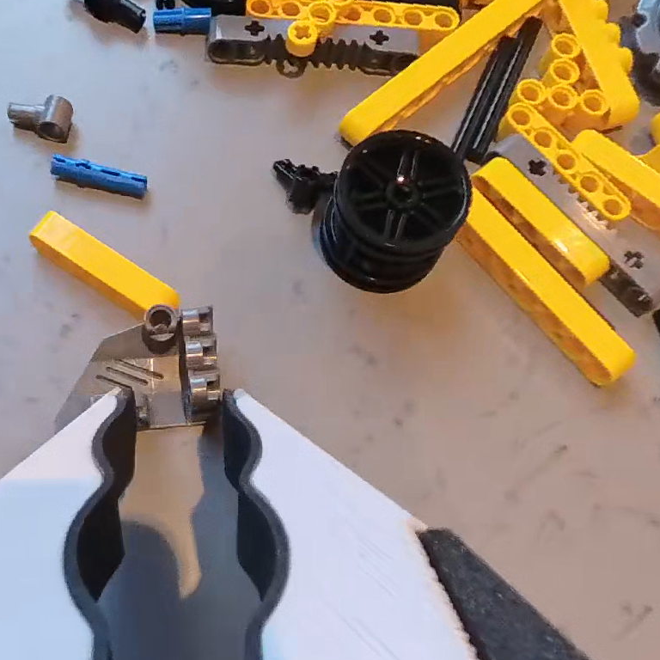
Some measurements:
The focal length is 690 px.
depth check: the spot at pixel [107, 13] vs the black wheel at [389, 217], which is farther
the spot at pixel [107, 13]
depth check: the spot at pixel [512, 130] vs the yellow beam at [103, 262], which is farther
the spot at pixel [512, 130]
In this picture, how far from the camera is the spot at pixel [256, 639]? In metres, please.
0.075 m
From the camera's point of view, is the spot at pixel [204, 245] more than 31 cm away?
no
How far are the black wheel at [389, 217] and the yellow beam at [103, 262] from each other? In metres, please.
0.066 m
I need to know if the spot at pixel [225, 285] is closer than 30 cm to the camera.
yes
